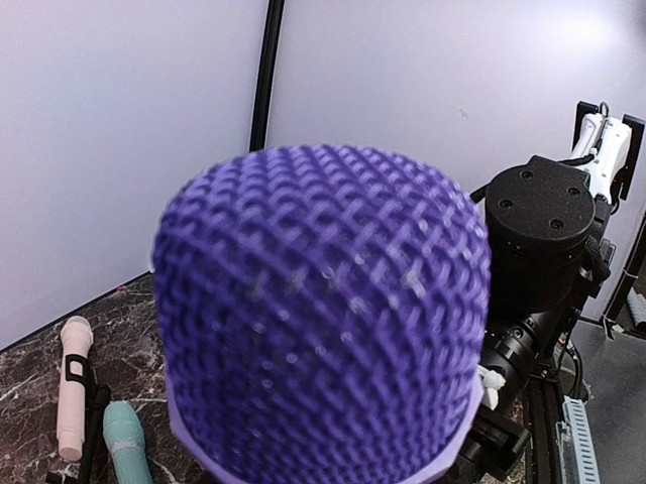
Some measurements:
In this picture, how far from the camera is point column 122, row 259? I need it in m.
From the viewpoint of this photo, point column 122, row 259 is 0.598 m away.
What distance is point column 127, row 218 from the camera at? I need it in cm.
The estimated depth of point column 127, row 218 from the camera is 58.8 cm.
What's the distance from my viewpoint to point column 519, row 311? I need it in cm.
The distance between the lens and point column 519, row 311 is 16.3 cm.
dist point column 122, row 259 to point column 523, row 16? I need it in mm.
In the real scene, point column 122, row 259 and point column 523, row 16 are separated by 983 mm, point to point.
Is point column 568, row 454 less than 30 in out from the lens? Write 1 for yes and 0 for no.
1
